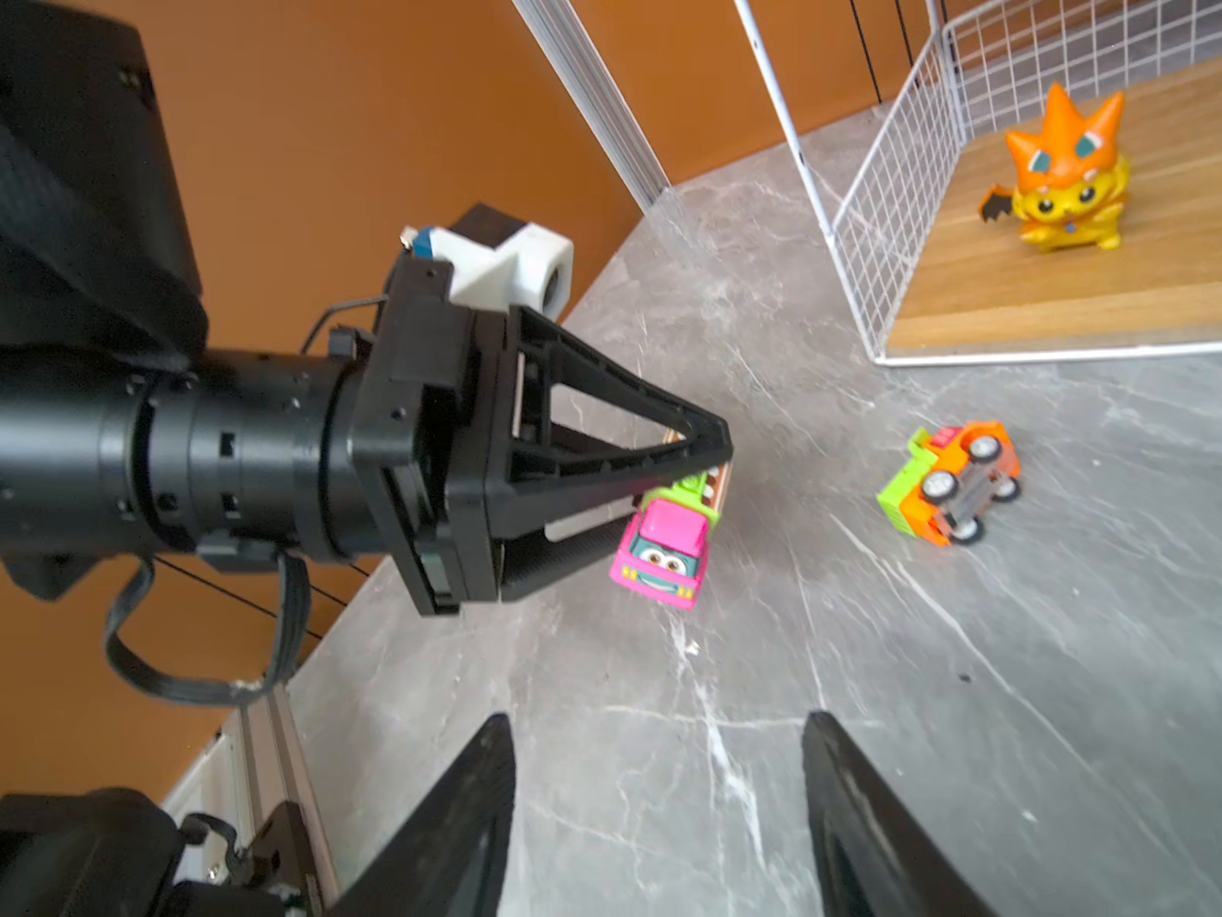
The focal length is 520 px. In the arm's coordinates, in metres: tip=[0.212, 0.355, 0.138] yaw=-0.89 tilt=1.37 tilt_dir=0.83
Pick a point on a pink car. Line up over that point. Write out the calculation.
Pink car: pixel (664, 547)
Spot straight below the gripper: (876, 875)
Gap right in the image: about -0.013 m
Gap up in the image: about 0.062 m
Image right, in the arm's axes = (cos(yaw), sin(yaw)) = (cos(-0.89), sin(-0.89)) = (0.629, -0.777)
Image up, in the arm's axes = (-sin(yaw), cos(yaw)) = (0.777, 0.629)
Move = gap right * image right + gap up * image up = -0.013 * (0.629, -0.777) + 0.062 * (0.777, 0.629) = (0.040, 0.049) m
Goal = tip + move = (0.212, 0.355) + (0.040, 0.049) = (0.252, 0.404) m
Distance to move = sqrt(0.040^2 + 0.049^2) = 0.063 m
Lined up before the move (within 0.02 m)? 0.063 >= 0.02, so no
